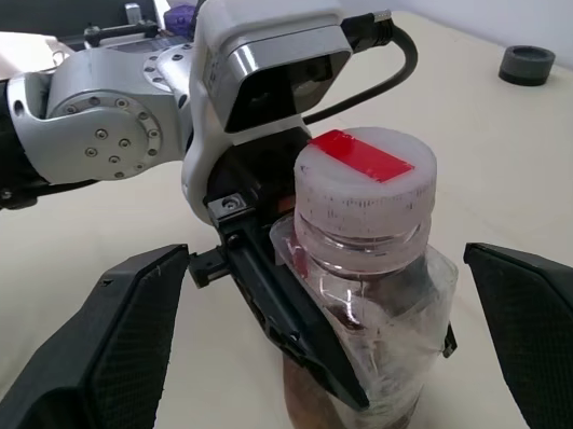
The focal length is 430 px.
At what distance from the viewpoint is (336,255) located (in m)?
0.12

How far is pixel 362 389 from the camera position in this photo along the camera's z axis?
0.12m

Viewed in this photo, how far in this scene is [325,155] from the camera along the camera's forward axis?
0.12 metres

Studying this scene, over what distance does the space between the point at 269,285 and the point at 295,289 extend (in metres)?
0.01

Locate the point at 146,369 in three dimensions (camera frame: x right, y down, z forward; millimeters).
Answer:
(-25, 27, 75)

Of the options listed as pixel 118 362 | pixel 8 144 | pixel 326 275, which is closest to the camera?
pixel 118 362

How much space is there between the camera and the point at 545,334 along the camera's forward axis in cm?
7.5

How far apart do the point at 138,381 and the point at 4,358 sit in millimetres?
263

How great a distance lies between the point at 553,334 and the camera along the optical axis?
73mm

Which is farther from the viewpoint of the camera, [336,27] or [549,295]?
[336,27]

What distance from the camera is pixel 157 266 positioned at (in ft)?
0.28

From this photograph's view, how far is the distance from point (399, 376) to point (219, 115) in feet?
0.34

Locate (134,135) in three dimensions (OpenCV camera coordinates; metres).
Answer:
(-0.078, -0.041, 0.217)

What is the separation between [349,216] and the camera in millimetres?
106

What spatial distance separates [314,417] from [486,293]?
0.344 feet

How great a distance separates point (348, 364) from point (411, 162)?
0.197ft

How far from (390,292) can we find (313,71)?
74 mm

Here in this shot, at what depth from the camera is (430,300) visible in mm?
124

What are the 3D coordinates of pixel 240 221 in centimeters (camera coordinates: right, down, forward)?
(-1.8, 0.2, 16.2)

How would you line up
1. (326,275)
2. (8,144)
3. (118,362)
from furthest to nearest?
1. (8,144)
2. (326,275)
3. (118,362)

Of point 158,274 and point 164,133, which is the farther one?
point 164,133

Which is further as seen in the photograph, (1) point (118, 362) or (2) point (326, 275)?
(2) point (326, 275)

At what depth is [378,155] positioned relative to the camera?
4.62 inches
